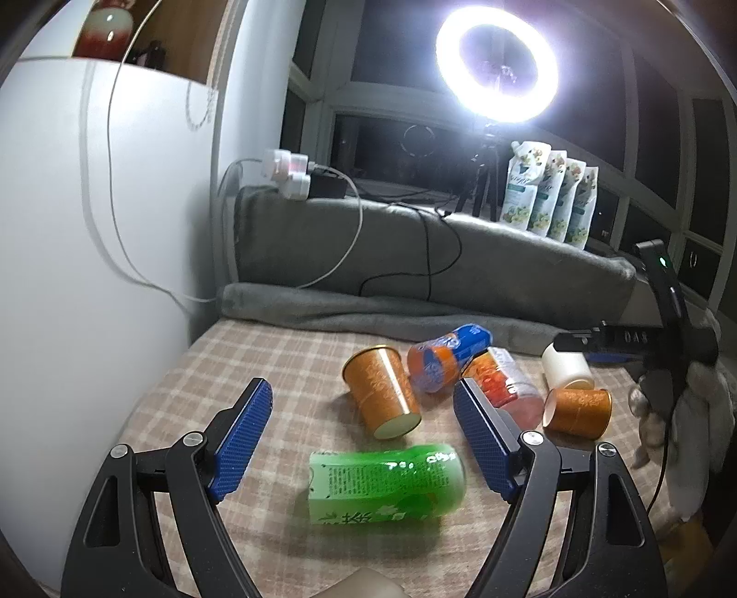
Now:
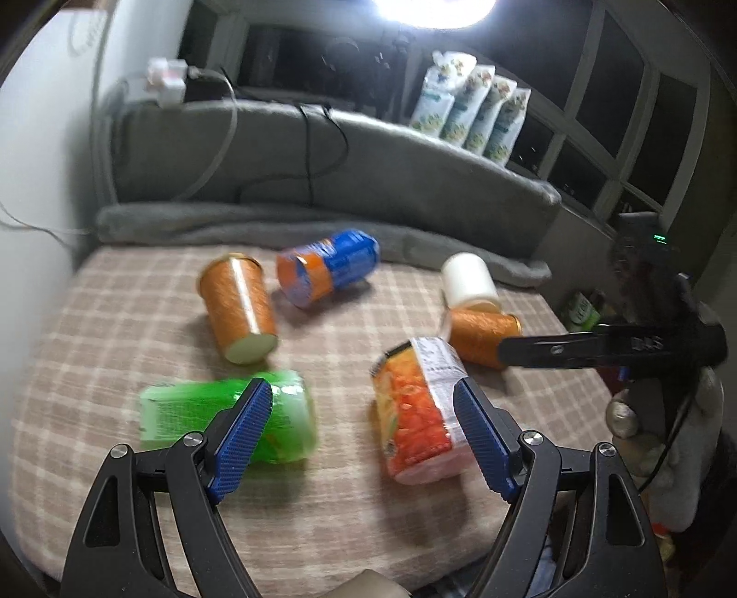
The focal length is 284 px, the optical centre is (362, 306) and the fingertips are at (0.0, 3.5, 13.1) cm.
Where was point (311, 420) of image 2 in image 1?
[463, 482]
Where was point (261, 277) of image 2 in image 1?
[402, 365]
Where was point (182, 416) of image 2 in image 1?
[351, 479]
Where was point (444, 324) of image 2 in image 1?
[547, 402]
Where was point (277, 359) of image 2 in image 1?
[413, 436]
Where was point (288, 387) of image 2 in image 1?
[444, 455]
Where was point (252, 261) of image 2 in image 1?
[395, 352]
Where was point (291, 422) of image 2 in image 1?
[449, 483]
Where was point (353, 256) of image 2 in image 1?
[474, 347]
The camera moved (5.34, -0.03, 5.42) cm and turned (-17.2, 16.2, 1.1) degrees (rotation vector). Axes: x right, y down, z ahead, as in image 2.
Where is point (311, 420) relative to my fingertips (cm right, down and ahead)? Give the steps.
Same point in image 1: (463, 482)
Lens distortion: too large to triangulate
Depth ≈ 16.6 cm
Right of the camera ≈ -3.2 cm
Down from the camera ≈ 7.2 cm
Offset = (right, down, depth) − fingertips = (-3.2, 7.2, 16.6) − (0.0, 3.5, 13.1) = (-3.2, 3.7, 3.5) cm
If I closed now, would that point be between the fingertips? no
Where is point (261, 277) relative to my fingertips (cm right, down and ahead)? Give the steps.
Same point in image 1: (402, 365)
Lens distortion: too large to triangulate
Depth ≈ 26.6 cm
Right of the camera ≈ -9.9 cm
Down from the camera ≈ -2.9 cm
Offset = (right, down, depth) − fingertips = (-9.9, -2.9, 26.6) − (0.0, 3.5, 13.1) = (-9.9, -6.4, 13.5) cm
If I closed now, would that point be between the fingertips? no
